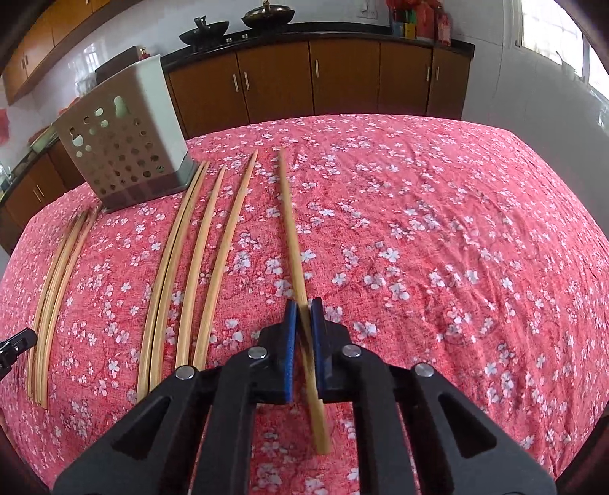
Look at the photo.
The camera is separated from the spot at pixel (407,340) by 112 mm.
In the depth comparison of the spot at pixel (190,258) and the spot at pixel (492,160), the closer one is the spot at pixel (190,258).
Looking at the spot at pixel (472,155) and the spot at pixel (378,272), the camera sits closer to the spot at pixel (378,272).
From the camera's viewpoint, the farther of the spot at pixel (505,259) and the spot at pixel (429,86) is the spot at pixel (429,86).
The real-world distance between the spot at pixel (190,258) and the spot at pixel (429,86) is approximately 1686 mm.
